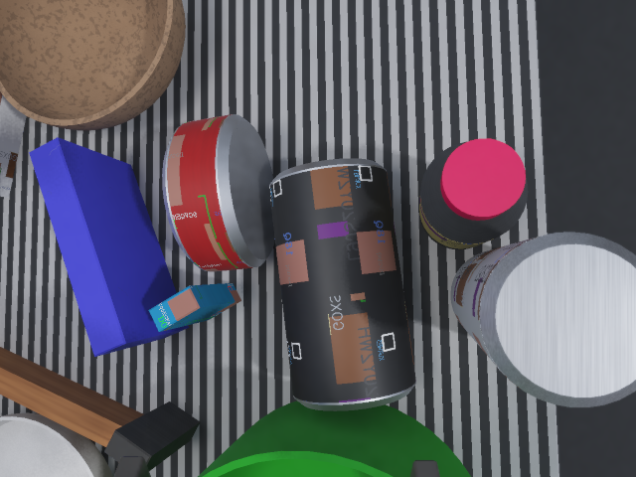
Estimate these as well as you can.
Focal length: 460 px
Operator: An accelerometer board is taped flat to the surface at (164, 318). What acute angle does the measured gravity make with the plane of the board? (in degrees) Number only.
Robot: 90
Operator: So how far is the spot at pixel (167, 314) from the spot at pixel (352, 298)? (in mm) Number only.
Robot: 99
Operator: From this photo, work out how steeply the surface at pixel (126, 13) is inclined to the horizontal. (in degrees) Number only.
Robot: 32
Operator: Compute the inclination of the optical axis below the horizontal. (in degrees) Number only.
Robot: 77
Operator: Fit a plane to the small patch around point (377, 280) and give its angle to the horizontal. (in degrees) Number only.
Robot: 42
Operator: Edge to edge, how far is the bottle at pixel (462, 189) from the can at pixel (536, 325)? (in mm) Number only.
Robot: 5
